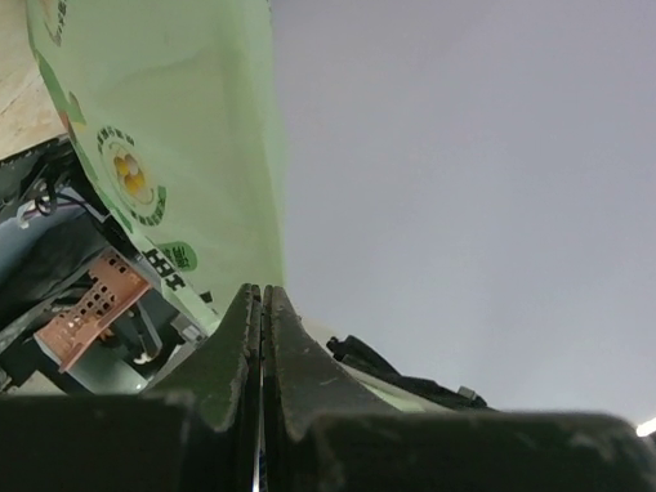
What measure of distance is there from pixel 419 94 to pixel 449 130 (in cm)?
7.0

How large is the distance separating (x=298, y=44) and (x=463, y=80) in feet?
0.801

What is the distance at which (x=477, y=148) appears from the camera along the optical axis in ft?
2.786

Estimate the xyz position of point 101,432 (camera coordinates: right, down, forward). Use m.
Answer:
(-0.013, 0.011, 0.031)

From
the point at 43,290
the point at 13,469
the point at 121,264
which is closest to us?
the point at 13,469

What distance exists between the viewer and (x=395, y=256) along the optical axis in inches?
36.46

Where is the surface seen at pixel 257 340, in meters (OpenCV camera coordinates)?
(-0.014, 0.018, 0.104)

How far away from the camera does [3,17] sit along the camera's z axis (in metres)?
0.248

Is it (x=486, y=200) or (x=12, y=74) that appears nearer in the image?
(x=12, y=74)

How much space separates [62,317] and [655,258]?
0.996 m

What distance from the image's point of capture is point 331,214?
0.910m

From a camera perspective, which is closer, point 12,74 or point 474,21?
point 12,74

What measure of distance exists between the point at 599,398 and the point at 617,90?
502mm

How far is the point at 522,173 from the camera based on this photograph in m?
0.856

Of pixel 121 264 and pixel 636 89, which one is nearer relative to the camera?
pixel 636 89

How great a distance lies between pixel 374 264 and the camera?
0.935 meters

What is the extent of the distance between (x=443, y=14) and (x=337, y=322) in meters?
0.516

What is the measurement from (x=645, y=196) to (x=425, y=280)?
1.093 ft

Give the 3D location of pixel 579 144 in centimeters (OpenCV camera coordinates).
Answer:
(35.6, -14.6, 83.4)

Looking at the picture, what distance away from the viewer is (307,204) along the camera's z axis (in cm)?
90.7

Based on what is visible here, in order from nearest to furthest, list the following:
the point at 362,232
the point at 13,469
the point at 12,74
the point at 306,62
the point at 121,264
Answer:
the point at 13,469 < the point at 12,74 < the point at 306,62 < the point at 362,232 < the point at 121,264

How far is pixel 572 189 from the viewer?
0.859m

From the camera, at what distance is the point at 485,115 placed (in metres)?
0.830
